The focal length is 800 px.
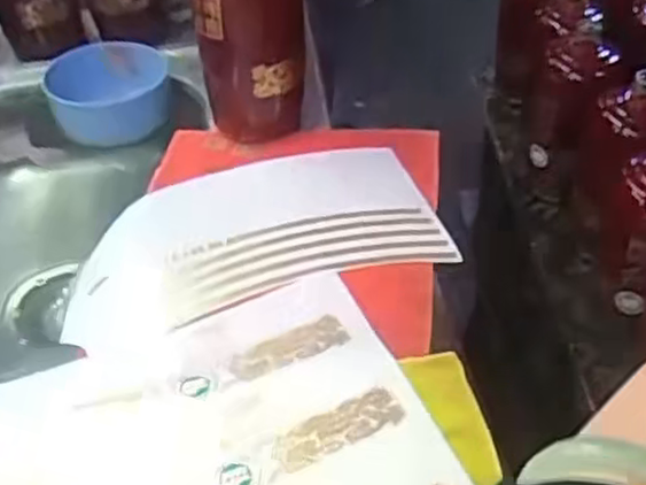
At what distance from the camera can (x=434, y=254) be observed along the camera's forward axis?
537mm

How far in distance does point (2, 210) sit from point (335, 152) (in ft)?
1.04

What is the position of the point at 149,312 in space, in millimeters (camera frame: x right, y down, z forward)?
(-110, 44, 507)

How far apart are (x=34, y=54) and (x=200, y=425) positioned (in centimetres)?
51.0

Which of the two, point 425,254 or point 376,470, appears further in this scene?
point 425,254

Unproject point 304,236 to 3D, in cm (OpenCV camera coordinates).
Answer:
(-1.3, -0.4, 55.4)

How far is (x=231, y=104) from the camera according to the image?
70.0 centimetres

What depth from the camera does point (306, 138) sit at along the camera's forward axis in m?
0.64

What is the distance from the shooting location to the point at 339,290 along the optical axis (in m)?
0.52

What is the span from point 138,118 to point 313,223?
25.1 cm

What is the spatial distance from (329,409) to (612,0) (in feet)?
2.11

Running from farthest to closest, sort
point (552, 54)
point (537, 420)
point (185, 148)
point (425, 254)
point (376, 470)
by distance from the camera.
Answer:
point (537, 420)
point (552, 54)
point (185, 148)
point (425, 254)
point (376, 470)

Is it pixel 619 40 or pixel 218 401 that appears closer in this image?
pixel 218 401

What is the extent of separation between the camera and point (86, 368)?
48.6cm

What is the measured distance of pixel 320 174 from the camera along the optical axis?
24.48 inches

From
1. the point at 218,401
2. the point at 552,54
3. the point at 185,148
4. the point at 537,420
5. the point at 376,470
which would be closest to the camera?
the point at 376,470

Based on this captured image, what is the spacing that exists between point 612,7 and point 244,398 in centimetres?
64.8

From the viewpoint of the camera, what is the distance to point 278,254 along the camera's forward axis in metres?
0.54

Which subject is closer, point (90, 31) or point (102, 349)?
point (102, 349)

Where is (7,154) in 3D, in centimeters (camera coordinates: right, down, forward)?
(-28.0, -7.8, 71.0)

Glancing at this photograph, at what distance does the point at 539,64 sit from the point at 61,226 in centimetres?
60.6

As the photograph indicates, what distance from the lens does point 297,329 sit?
49.4 centimetres

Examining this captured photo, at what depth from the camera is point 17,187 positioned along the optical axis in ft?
2.38
